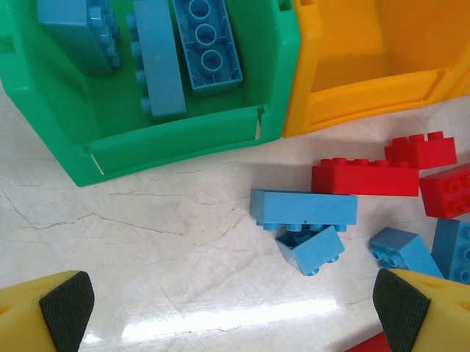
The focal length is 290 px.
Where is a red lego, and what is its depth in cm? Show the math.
Location: (436, 152)
Endpoints: (418, 134), (423, 168)
Apparent span = sqrt((423 - 418)^2 + (168 - 134)^2) = 34 px
Real span ≈ 2.4 cm
Distance from the camera = focal length * real span / apparent span = 290 * 2.4 / 34 = 20.5 cm
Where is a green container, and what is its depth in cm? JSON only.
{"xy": [89, 119], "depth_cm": 17.1}
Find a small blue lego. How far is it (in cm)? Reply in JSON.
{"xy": [400, 249], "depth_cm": 19.1}
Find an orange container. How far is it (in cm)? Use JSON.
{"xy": [376, 56], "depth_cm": 21.8}
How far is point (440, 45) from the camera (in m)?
0.180
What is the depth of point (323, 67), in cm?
21.0
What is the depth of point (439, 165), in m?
0.197
